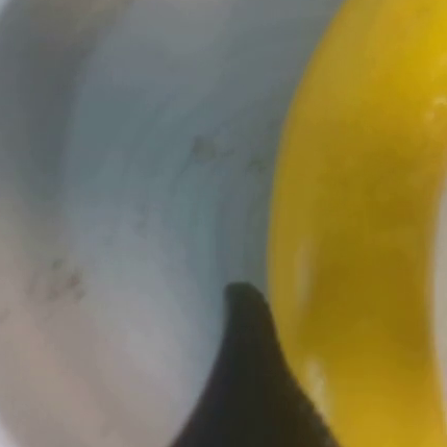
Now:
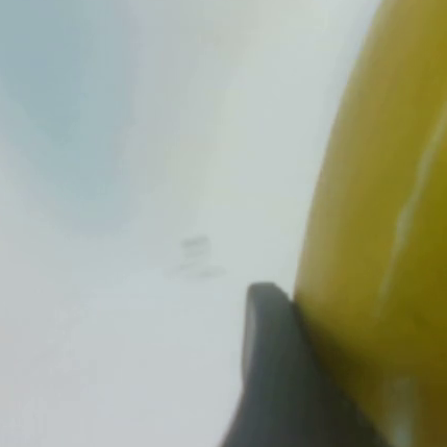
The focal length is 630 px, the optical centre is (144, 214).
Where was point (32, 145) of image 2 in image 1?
out of view
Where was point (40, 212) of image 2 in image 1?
out of view
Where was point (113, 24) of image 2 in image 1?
out of view
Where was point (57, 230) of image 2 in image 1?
out of view
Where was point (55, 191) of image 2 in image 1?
out of view
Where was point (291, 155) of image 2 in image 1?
out of view
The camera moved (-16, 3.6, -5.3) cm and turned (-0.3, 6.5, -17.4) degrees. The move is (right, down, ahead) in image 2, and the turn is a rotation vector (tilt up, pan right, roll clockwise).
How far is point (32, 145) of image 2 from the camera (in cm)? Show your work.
Match in image 1: out of view, so can't triangulate
Estimated depth ≈ 23.8 cm
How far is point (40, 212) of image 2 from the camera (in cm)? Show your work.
Match in image 1: out of view, so can't triangulate
Estimated depth ≈ 23.7 cm
